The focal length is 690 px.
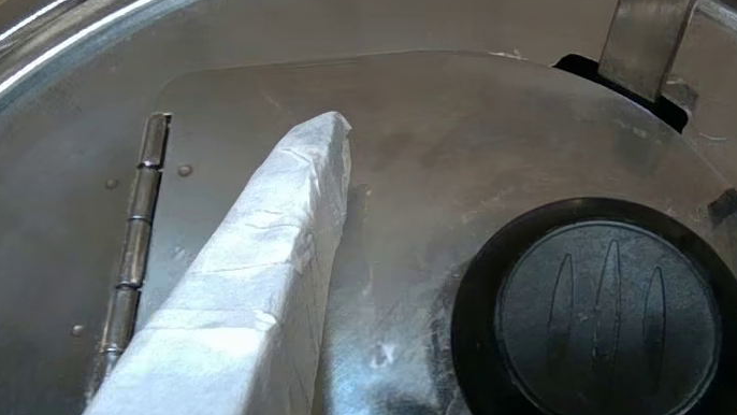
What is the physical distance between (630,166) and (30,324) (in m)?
0.107

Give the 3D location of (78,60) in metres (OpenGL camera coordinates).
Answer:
(-0.057, 0.030, -0.150)

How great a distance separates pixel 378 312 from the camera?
0.116 meters

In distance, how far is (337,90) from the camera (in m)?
0.146

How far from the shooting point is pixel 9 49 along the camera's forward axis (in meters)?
0.146

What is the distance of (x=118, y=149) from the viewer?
5.66 inches

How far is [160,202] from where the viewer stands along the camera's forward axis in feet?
0.444

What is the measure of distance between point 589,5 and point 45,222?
0.403 feet

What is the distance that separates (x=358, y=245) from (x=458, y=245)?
1.7 centimetres

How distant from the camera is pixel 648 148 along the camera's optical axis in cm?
12.3

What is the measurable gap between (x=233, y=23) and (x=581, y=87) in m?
0.076

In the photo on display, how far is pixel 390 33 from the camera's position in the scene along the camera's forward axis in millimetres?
152

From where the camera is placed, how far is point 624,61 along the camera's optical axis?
0.416ft

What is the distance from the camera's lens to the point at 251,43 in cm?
15.4

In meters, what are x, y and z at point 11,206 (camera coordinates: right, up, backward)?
(-0.063, 0.001, -0.139)

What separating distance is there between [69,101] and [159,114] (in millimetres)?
17

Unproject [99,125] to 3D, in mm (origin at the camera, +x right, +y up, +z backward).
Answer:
(-51, 16, -146)

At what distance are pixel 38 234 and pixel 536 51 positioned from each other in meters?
0.103
